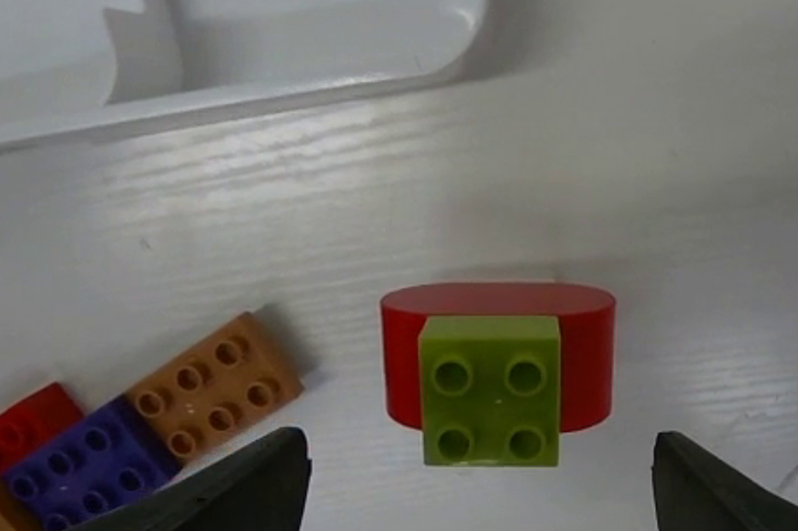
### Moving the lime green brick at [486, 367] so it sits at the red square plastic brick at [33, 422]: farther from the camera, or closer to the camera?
Farther.

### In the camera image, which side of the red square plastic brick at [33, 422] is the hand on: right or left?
Right.

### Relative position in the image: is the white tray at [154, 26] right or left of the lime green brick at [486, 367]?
Left.

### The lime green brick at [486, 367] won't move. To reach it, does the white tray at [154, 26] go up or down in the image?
Down.

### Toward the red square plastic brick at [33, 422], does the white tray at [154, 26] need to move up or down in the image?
Down.

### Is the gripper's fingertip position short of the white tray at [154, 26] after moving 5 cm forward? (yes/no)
Yes.

